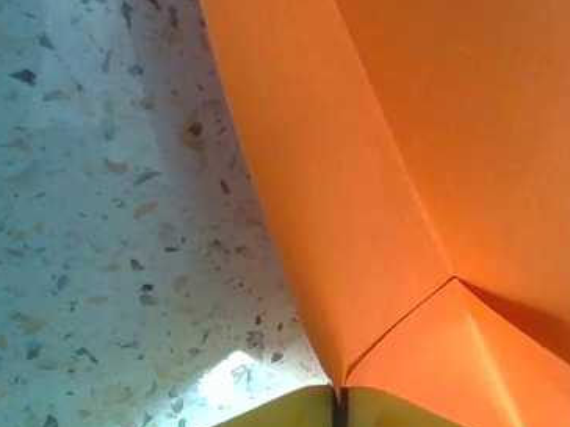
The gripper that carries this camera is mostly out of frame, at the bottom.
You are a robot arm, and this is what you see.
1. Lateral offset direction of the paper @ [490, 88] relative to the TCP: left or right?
Hmm, right.
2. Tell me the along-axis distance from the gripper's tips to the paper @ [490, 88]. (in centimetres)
Still 2 centimetres.
